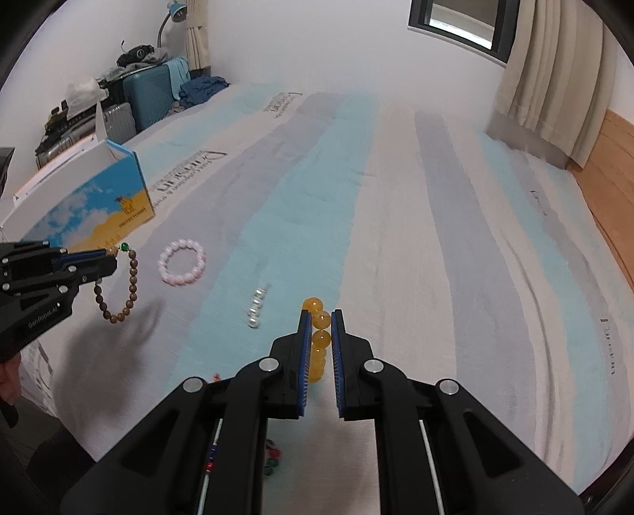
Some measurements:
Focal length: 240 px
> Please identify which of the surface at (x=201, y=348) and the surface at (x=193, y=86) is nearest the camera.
The surface at (x=201, y=348) is closest.
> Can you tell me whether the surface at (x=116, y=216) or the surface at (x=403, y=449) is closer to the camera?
The surface at (x=403, y=449) is the nearer one.
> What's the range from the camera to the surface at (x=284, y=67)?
Looks like 87.2 cm.
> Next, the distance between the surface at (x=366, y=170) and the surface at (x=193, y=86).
That's roughly 99.0 cm.
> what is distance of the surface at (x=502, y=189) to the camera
Around 57.3 cm.
